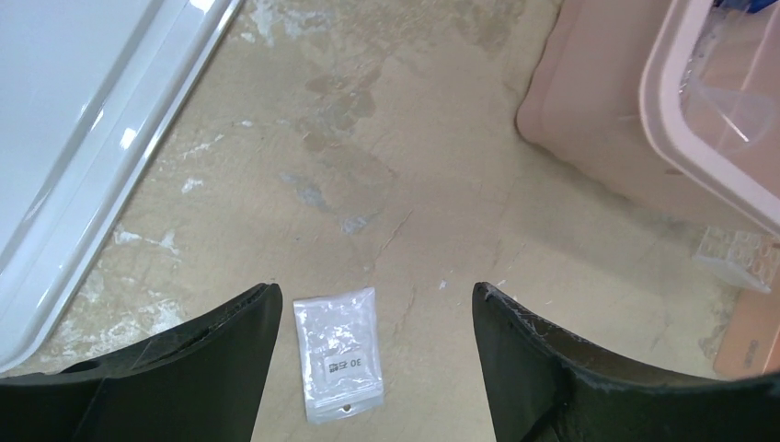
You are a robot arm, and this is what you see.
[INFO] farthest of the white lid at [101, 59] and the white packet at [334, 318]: the white packet
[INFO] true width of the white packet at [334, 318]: 6cm
